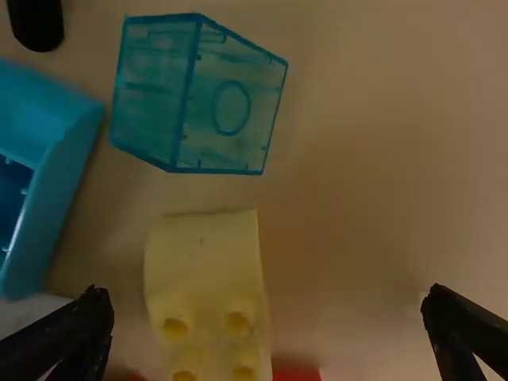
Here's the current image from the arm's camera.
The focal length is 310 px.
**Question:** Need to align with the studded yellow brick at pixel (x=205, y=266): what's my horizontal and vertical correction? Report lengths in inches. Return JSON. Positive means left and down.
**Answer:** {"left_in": 0.7, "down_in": -0.5}

